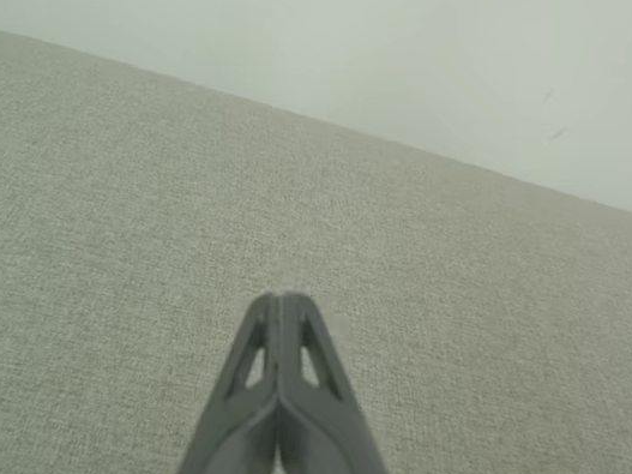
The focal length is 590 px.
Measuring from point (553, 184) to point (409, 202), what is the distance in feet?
1.191

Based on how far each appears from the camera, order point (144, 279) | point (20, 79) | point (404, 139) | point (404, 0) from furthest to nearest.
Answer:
point (404, 139), point (404, 0), point (20, 79), point (144, 279)

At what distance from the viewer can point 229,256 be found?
0.260m

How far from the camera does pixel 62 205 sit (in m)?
0.256

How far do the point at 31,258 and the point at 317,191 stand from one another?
0.520 ft

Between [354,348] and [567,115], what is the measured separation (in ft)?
1.559

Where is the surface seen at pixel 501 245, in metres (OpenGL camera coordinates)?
(0.107, -0.005, -0.349)

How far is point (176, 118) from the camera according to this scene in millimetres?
358

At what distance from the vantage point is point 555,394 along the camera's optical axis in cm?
25.9

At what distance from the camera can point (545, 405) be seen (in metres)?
0.252

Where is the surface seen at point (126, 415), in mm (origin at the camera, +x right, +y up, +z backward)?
(-63, -59, -186)

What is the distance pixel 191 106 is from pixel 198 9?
8.02 inches

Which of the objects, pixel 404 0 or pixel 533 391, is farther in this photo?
pixel 404 0

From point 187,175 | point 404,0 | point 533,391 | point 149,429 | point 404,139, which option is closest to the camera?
point 149,429

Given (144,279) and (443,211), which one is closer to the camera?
(144,279)

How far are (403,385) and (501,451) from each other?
0.044 meters

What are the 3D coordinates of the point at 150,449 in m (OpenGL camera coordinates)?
(-0.053, -0.068, -0.180)

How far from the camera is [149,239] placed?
25.4 centimetres

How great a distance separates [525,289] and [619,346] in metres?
0.052

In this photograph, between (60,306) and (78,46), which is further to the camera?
(78,46)

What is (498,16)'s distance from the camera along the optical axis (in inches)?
21.90

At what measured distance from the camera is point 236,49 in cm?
56.3

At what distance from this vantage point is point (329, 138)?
0.414 m
